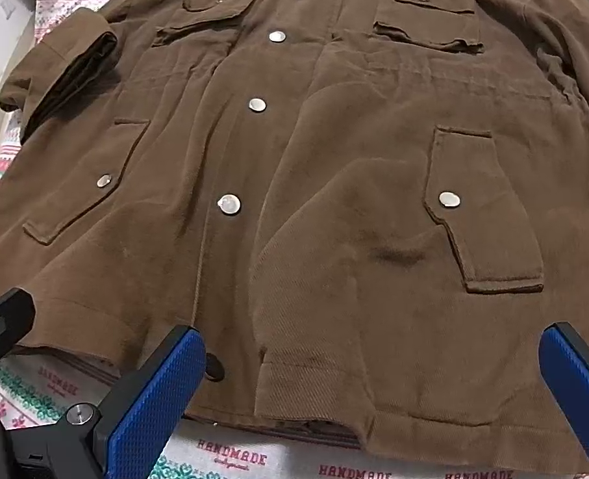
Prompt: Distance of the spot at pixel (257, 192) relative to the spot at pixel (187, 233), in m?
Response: Estimated: 0.057m.

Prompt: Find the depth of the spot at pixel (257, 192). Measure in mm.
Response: That's 281mm.

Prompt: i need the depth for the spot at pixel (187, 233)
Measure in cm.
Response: Looks like 26.8cm.

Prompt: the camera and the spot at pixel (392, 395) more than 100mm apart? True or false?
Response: True.

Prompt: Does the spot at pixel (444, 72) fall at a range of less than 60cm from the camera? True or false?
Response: True.

